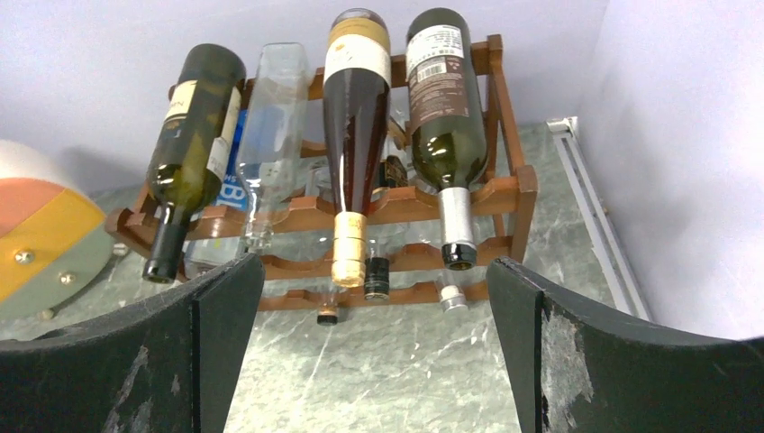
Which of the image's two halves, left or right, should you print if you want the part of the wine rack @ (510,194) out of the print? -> left
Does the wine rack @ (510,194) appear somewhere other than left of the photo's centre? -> yes
